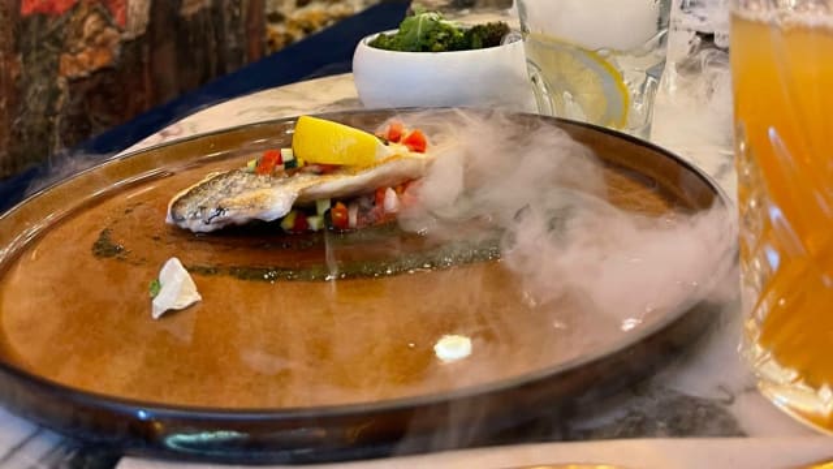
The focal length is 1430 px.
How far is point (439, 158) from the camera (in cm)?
73.4
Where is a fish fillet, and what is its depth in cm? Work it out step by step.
Location: (281, 193)
Edges: (169, 211), (430, 162)
Size in the image = √((430 − 169)² + (211 − 162)²) = 266 px
True size ≈ 12.9 cm
Distance from the camera = focal length × true size / size in the image = 1430 × 12.9 / 266 = 69.3 cm
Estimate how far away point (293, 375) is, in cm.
55.0
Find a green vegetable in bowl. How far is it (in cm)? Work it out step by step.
Location: (440, 35)
Edges: (370, 43), (508, 33)
Size in the image = √((508 − 370)² + (43 − 33)²) = 138 px
True size ≈ 8.2 cm
Distance from the camera = focal length × true size / size in the image = 1430 × 8.2 / 138 = 85.0 cm
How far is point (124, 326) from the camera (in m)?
0.593
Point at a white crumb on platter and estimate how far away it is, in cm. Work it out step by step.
Location: (175, 289)
Edges: (158, 318), (181, 262)
Size in the image = √((181 − 158)² + (318 − 262)²) = 61 px
True size ≈ 2.6 cm
Distance from the camera = focal length × true size / size in the image = 1430 × 2.6 / 61 = 61.0 cm
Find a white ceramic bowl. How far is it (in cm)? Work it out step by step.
Location: (443, 77)
Edges: (353, 74), (529, 81)
Size in the image = √((529 − 353)² + (81 − 74)²) = 176 px
True size ≈ 10.2 cm
Distance from the camera = focal length × true size / size in the image = 1430 × 10.2 / 176 = 82.9 cm
